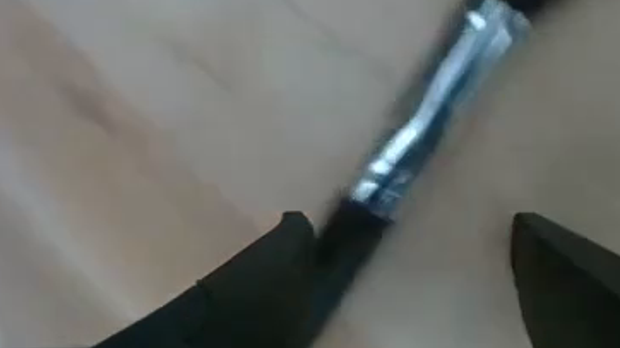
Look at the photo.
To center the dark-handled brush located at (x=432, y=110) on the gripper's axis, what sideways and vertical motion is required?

right 0.1 inches, up 0.9 inches

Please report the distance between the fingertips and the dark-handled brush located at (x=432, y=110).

1.0 inches

